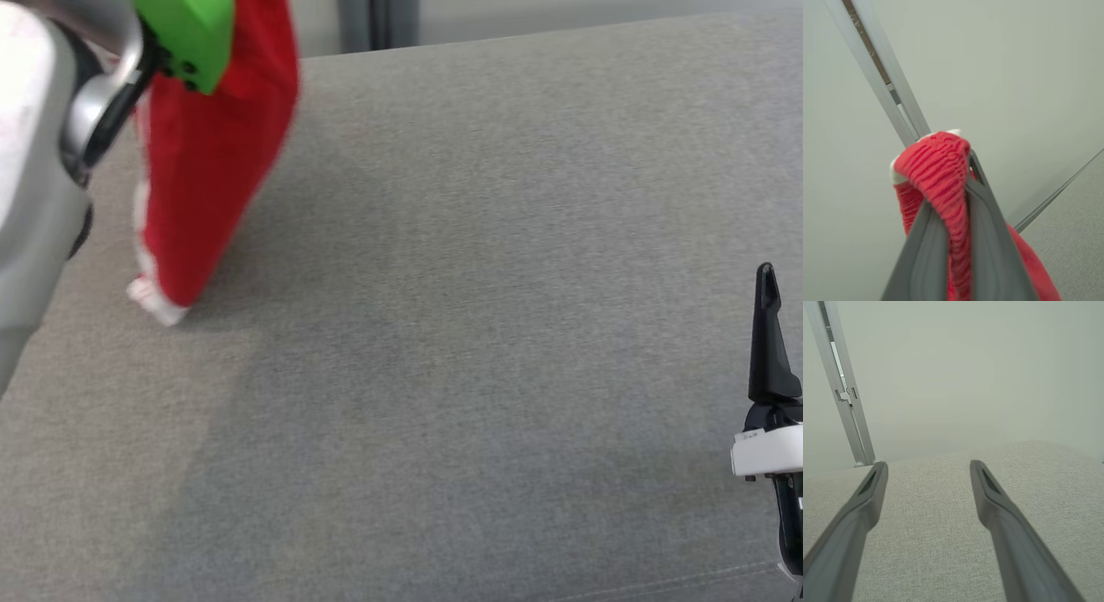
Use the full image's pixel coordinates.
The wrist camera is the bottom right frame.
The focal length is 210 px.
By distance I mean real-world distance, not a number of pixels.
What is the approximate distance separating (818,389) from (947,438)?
1.503 feet

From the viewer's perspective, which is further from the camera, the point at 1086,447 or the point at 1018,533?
the point at 1086,447

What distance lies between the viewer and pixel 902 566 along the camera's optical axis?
0.216m

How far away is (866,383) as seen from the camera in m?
0.617

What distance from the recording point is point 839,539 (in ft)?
0.201

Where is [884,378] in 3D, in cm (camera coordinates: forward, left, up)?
(62.3, 21.4, 22.8)

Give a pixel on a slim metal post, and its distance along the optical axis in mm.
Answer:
(839, 388), 606 mm

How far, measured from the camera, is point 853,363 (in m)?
0.585

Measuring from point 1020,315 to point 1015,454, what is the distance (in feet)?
1.488

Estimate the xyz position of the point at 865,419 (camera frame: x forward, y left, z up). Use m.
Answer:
(0.663, 0.296, 0.108)

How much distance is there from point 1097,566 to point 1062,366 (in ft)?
2.199

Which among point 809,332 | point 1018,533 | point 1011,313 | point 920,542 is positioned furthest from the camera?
point 1011,313

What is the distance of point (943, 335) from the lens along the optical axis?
1.996 ft

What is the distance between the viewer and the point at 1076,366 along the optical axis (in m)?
0.733

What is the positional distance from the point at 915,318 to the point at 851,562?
2.179 feet

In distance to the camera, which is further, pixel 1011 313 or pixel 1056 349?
pixel 1056 349

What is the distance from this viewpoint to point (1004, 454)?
1.455 feet

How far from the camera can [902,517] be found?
0.914 feet
